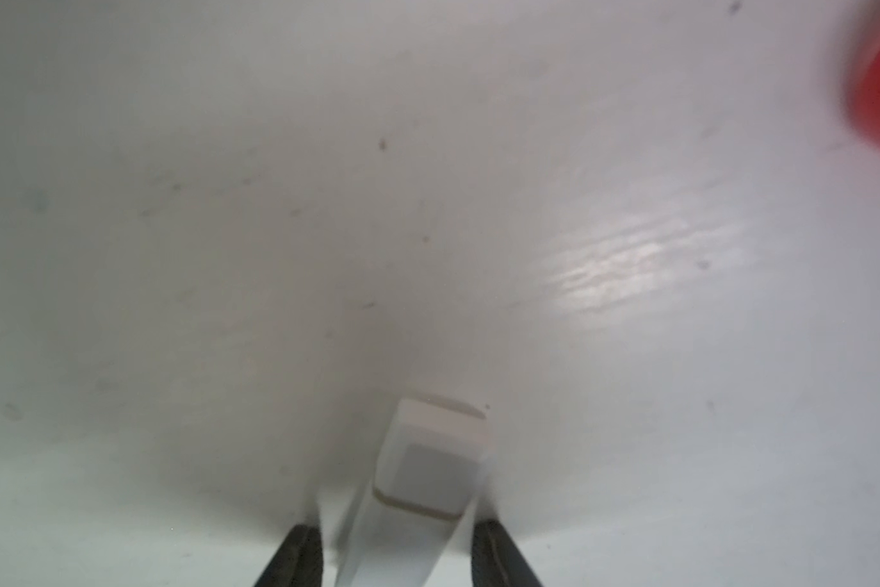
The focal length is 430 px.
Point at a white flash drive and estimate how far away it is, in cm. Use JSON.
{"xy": [433, 458], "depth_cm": 8.0}
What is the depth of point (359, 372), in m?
0.07
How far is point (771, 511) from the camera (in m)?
0.08
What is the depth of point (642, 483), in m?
0.08
